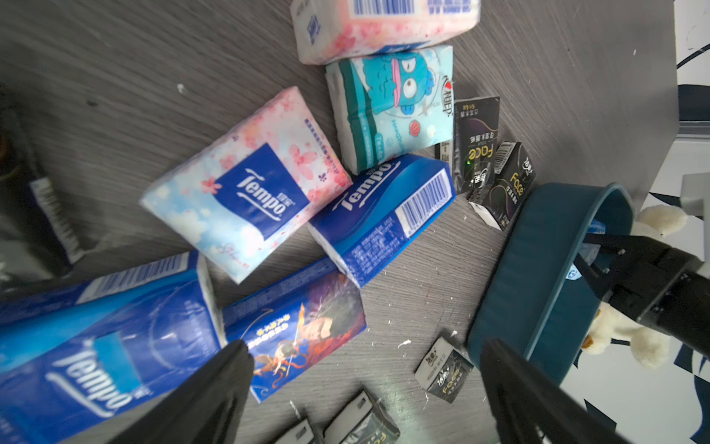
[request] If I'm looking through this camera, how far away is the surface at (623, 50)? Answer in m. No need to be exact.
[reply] approx. 0.32 metres
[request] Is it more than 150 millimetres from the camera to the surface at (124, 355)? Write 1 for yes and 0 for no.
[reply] 0
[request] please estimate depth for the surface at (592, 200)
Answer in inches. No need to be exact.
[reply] approx. 9 inches
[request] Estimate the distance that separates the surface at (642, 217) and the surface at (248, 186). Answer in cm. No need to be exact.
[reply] approx. 68 centimetres
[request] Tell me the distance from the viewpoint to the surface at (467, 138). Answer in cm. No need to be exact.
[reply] approx. 18 centimetres
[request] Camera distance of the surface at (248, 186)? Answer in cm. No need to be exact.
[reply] approx. 10 centimetres
